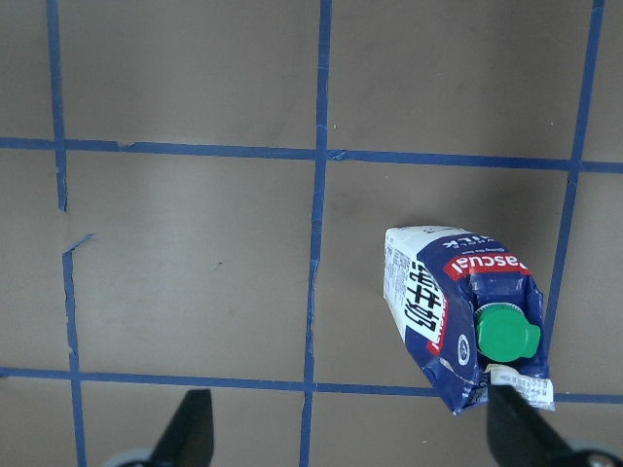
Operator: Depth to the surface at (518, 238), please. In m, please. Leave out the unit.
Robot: 0.435
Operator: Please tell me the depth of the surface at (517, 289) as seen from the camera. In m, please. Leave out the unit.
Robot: 0.264
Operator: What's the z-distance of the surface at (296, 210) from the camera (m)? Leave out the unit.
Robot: 0.432
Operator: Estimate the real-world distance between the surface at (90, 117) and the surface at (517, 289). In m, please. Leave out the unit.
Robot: 0.386
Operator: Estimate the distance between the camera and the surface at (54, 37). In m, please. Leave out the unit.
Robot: 0.403
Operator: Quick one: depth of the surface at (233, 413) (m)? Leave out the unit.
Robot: 0.478
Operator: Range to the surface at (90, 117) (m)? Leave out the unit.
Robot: 0.417
